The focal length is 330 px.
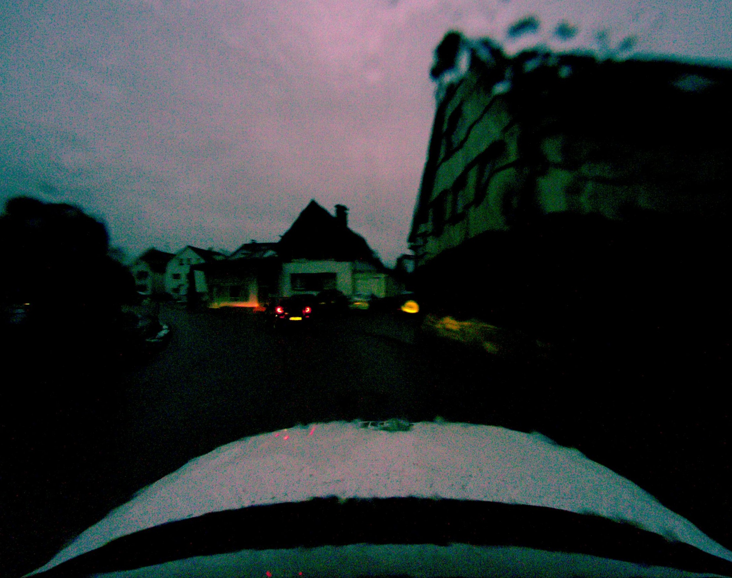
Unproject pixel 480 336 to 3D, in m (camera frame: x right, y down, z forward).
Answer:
(2.89, 1.20, 8.26)

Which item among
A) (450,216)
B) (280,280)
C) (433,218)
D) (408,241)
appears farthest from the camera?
(280,280)

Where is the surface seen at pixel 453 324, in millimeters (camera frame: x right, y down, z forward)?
(2701, 1068, 10043)

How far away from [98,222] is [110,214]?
713 millimetres

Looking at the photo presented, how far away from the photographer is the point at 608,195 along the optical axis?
6478 mm

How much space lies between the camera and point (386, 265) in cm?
2864

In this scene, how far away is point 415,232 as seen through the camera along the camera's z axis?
88.2 feet

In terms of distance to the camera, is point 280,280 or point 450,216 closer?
point 450,216

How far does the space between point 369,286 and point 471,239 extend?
20.3 metres

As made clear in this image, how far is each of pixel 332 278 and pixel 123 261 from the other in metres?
20.4

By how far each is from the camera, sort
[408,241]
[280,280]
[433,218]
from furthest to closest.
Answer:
[280,280] > [408,241] > [433,218]

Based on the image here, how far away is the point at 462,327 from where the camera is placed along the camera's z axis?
9.43m

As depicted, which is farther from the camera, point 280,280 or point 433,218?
point 280,280

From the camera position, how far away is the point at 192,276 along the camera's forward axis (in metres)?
38.6

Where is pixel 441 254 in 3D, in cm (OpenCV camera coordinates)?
(264, -118, 1149)

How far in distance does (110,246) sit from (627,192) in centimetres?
1244

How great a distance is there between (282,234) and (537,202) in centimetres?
2634

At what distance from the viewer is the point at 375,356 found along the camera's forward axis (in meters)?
8.28

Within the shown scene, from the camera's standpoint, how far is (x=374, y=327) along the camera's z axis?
14.8m

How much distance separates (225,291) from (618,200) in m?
34.4

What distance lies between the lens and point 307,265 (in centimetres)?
3025

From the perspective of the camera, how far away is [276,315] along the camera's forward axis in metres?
15.2
